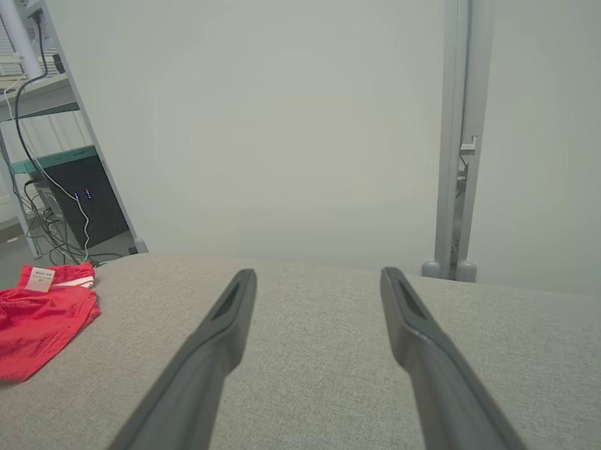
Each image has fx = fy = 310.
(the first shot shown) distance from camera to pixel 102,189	1.88 meters
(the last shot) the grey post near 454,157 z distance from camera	0.59 meters
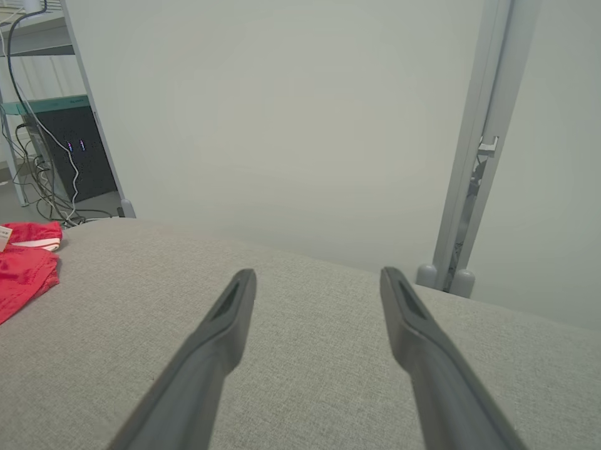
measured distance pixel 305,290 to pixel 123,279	0.23 meters
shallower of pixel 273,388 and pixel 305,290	pixel 273,388
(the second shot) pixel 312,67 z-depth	0.60 meters
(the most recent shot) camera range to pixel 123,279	0.39 meters
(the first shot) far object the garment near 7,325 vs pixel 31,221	pixel 31,221
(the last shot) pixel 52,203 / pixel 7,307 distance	1.69 meters
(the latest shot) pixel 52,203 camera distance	1.68 meters
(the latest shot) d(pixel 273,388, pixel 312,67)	0.56 meters
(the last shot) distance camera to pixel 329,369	0.25 meters
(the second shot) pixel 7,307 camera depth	0.33 meters
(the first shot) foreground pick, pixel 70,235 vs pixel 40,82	pixel 40,82
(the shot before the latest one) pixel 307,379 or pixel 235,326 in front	pixel 235,326
